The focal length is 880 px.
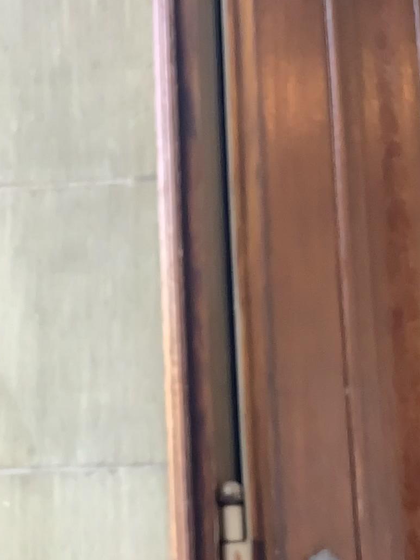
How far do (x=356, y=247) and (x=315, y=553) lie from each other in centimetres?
48

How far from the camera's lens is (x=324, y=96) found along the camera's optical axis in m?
1.44

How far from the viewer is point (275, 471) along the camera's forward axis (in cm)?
129

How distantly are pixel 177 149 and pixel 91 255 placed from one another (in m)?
0.30

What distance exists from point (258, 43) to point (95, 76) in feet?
1.12

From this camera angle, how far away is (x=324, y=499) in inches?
51.2

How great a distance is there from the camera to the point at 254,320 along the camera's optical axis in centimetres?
134

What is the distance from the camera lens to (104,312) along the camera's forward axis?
5.03 feet

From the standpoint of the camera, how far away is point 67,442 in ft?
4.90

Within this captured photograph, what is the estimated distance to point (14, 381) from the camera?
1.51 m

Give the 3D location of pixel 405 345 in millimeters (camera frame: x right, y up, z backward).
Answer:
(308, -104, -1411)

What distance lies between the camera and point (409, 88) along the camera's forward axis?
1.50 metres

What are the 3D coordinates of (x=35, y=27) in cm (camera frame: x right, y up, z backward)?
(-32, 46, -164)

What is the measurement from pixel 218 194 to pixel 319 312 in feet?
0.81

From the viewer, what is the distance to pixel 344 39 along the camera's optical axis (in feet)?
4.93

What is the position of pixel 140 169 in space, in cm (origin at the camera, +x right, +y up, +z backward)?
(-12, 19, -158)
